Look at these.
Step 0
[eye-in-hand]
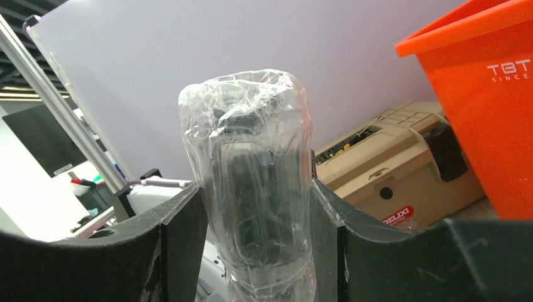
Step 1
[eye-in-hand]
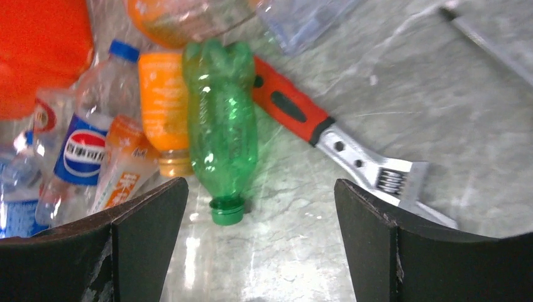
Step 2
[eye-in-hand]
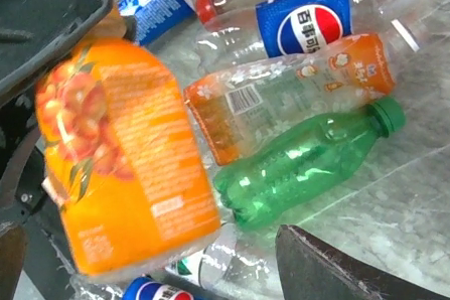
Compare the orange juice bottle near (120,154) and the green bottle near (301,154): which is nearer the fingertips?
the orange juice bottle
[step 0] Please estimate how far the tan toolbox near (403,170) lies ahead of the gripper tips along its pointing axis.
0.216 metres
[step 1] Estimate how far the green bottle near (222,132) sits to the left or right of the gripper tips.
left 0.034 metres
